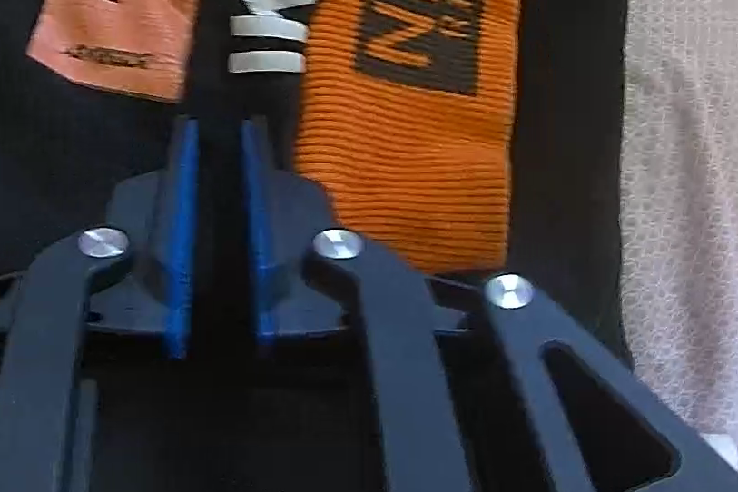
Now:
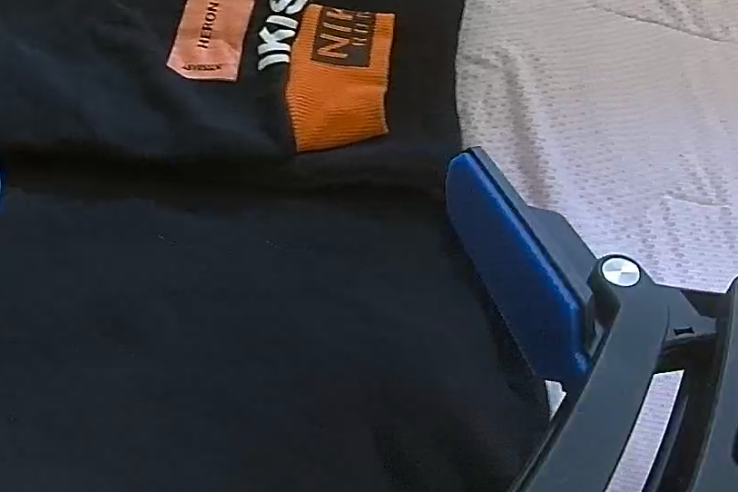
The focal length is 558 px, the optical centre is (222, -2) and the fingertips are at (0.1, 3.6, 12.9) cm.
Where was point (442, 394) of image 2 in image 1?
out of view
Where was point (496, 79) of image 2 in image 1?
[661, 117]
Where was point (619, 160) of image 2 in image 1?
out of view
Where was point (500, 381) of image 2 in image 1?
out of view
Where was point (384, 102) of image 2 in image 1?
[507, 192]
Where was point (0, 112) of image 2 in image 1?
out of view
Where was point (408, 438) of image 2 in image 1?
out of view
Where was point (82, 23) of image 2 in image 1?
out of view
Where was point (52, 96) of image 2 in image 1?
out of view
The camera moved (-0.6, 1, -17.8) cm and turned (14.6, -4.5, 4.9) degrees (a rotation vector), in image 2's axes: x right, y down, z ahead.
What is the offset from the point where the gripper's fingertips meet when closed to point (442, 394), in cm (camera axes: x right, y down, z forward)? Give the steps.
Same point in image 1: out of view, so can't triangulate
Estimated depth ≈ 16.5 cm
Right of the camera ≈ 8.6 cm
Down from the camera ≈ 15.5 cm
From the fingertips = (right, down, depth) - fingertips = (8.6, 15.5, 16.5) - (0.1, 3.6, 12.9) = (8.5, 11.9, 3.6) cm
Would closing now pinch that exact spot? no
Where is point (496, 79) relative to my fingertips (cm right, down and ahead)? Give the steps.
Same point in image 1: (661, 117)
Lens distortion: too large to triangulate
Estimated depth ≈ 28.3 cm
Right of the camera ≈ 15.3 cm
Down from the camera ≈ 4.5 cm
From the fingertips = (right, down, depth) - fingertips = (15.3, 4.5, 28.3) - (0.1, 3.6, 12.9) = (15.2, 0.9, 15.4) cm
Would closing now pinch that exact spot? no
